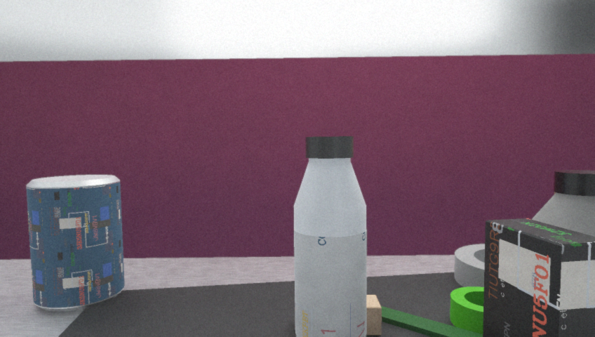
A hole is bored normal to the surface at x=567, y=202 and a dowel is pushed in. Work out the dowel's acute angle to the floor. ~35°
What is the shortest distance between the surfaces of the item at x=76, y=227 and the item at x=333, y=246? ~0.19 meters
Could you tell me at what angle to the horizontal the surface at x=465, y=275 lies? ~90°
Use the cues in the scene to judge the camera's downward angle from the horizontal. ~4°
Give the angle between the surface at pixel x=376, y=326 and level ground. ~90°
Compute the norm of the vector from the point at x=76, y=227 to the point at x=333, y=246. ~0.23 meters
